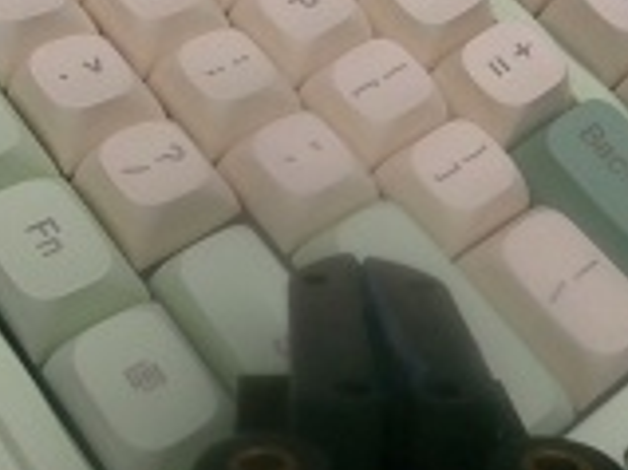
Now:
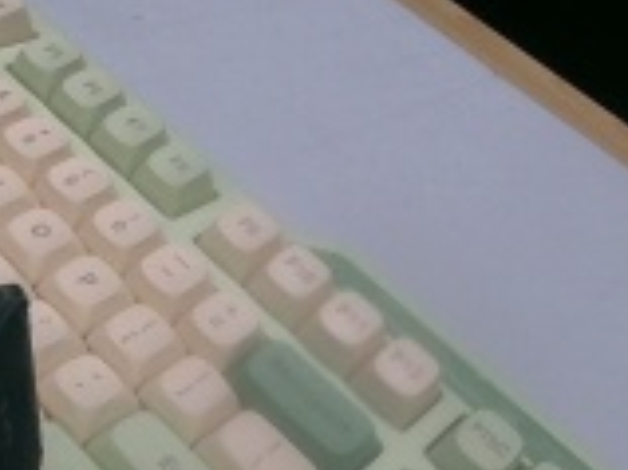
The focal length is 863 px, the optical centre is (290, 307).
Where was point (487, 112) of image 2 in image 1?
out of view
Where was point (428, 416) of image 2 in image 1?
out of view
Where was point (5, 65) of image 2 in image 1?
out of view
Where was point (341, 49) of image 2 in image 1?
out of view
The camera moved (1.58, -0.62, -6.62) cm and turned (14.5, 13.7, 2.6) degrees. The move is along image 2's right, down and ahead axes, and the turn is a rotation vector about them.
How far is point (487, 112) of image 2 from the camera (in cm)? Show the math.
Match in image 1: out of view, so can't triangulate
Depth ≈ 41.6 cm
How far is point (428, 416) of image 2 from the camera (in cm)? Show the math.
Match in image 1: out of view, so can't triangulate
Depth ≈ 21.7 cm
